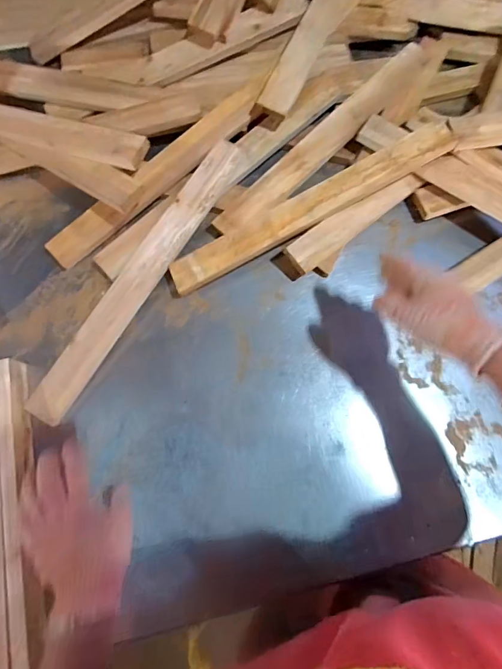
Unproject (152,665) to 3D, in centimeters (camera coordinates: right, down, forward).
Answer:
(-9.8, 33.6, 44.8)

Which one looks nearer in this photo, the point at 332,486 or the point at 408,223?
the point at 332,486

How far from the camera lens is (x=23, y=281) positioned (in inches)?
26.41

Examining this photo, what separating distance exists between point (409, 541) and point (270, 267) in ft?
1.457

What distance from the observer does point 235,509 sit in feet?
1.921

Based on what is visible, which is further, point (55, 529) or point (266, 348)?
point (266, 348)

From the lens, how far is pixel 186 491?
59.6 cm

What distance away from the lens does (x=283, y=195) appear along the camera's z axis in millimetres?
652

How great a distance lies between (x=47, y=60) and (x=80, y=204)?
0.979ft

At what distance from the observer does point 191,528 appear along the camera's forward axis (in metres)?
0.582

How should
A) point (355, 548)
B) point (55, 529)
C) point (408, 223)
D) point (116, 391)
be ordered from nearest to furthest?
point (55, 529) → point (355, 548) → point (116, 391) → point (408, 223)

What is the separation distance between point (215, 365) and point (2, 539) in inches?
13.32

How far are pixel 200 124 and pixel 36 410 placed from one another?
1.650ft

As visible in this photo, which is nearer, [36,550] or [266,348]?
[36,550]

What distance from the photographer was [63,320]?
26.16 inches

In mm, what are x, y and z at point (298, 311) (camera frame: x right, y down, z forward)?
(77, -37, 651)

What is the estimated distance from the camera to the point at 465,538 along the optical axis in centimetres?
57.9

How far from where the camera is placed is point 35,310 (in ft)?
2.174

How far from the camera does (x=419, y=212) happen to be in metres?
0.675

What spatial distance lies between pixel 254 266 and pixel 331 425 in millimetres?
276

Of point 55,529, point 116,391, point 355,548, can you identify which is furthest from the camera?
point 116,391

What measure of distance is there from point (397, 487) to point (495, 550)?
0.934m

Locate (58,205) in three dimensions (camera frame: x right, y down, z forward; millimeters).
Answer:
(-325, -220, 709)
